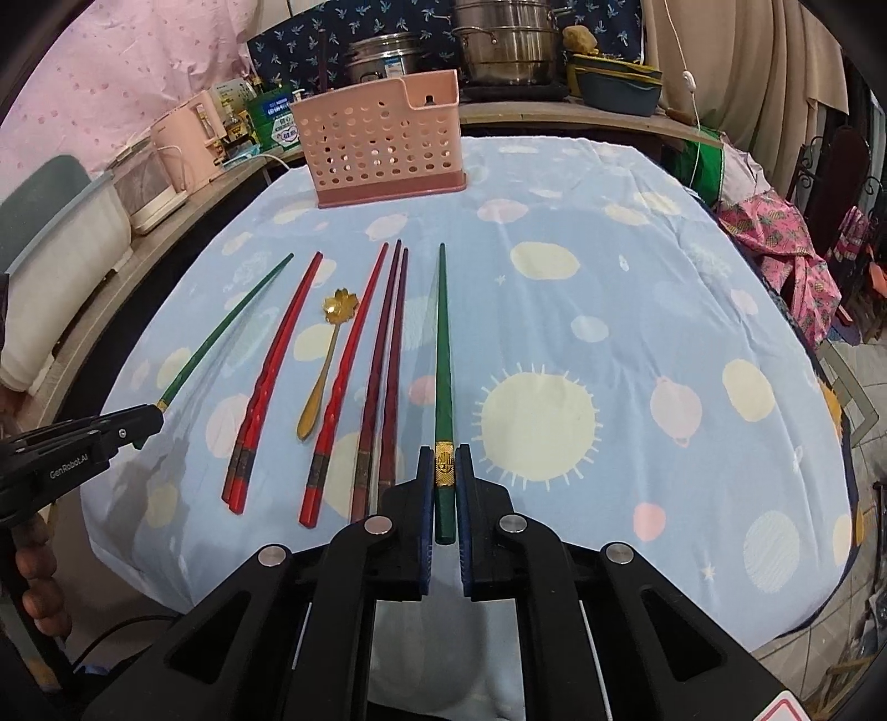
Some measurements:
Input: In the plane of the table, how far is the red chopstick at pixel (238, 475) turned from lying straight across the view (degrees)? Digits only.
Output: 82
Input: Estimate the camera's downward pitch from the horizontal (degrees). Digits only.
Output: 51
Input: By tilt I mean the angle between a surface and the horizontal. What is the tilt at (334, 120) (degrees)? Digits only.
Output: 89
